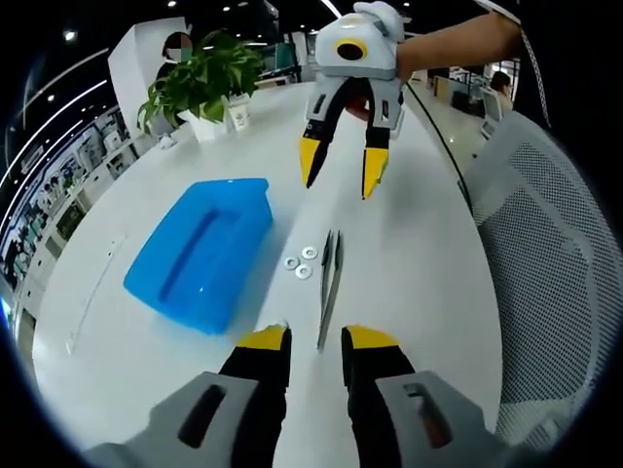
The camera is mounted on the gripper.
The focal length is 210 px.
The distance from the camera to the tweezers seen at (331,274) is 18.9 centimeters.
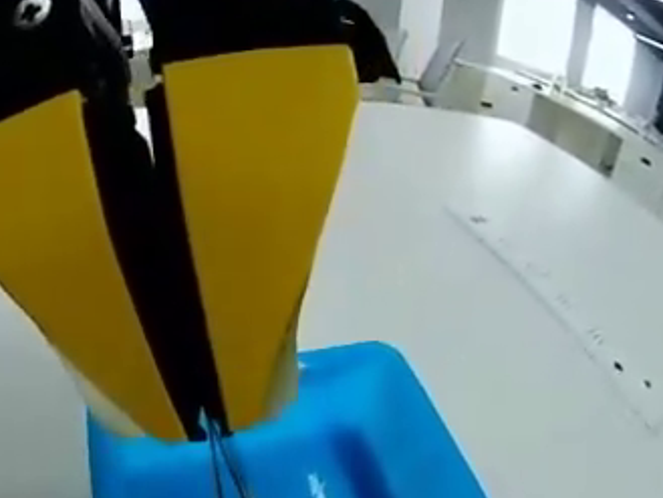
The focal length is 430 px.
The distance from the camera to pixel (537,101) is 266.0 centimeters.
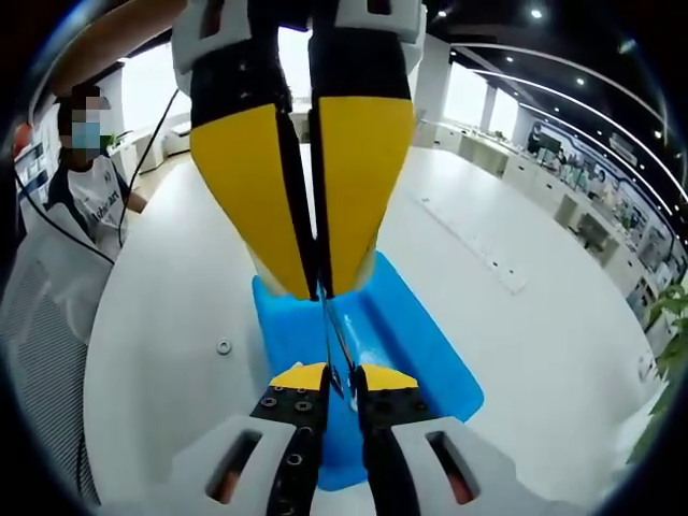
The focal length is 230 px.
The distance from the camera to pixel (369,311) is 22.4 centimeters.
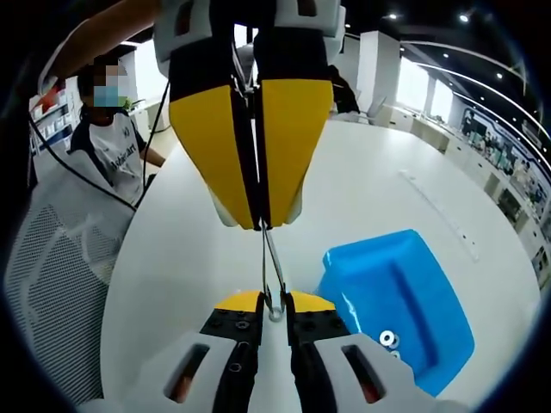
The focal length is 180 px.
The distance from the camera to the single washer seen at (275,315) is 15.0 centimeters.
